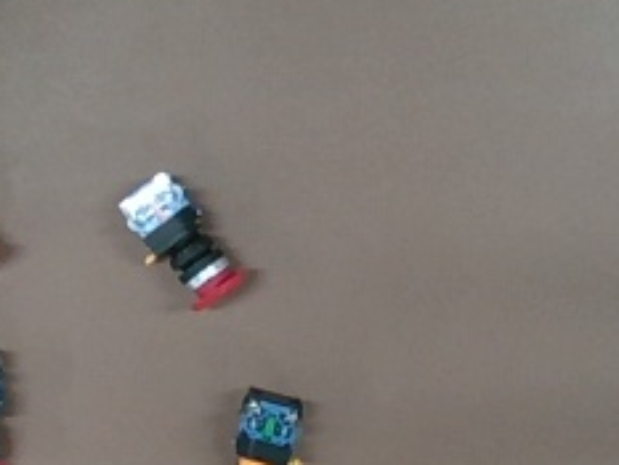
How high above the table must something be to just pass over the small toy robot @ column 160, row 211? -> ~1.3 inches
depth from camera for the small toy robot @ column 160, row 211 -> ~22.8 inches
